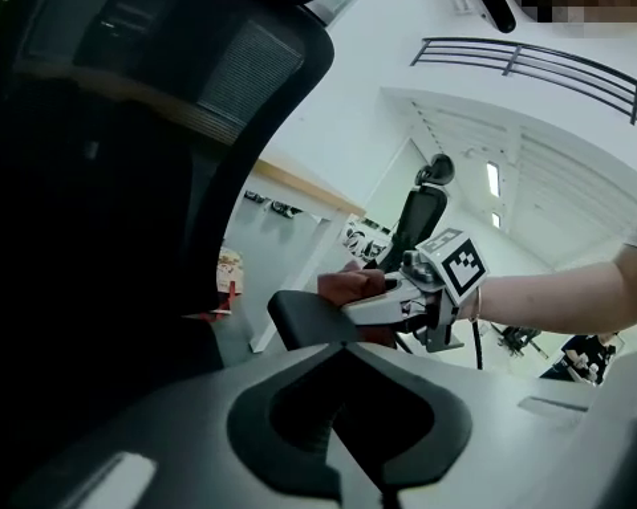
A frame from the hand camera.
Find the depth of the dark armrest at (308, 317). 204 mm
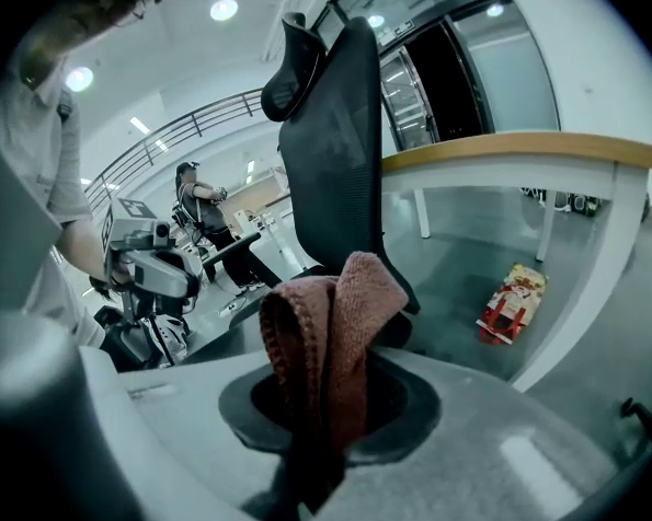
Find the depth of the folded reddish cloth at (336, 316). 83 mm
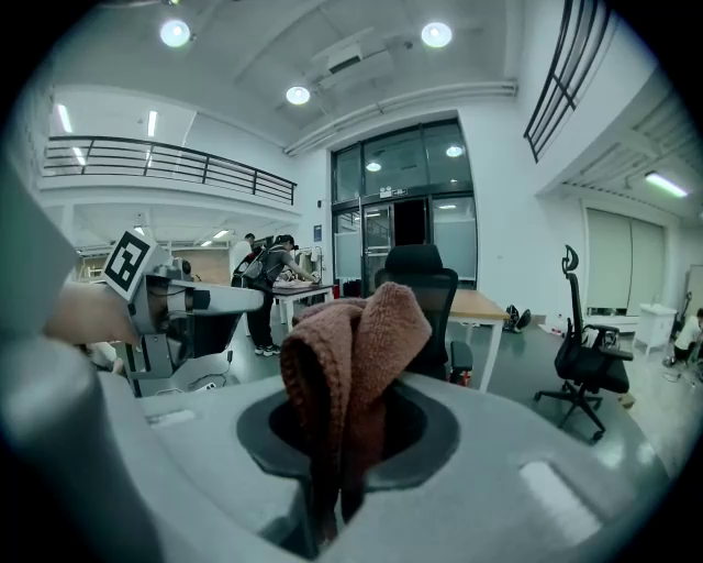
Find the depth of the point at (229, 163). 2718 mm
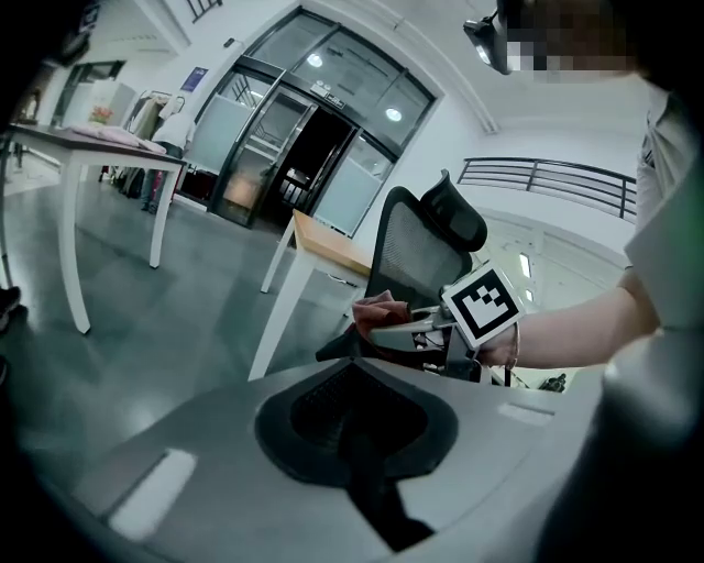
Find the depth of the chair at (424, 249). 483 mm
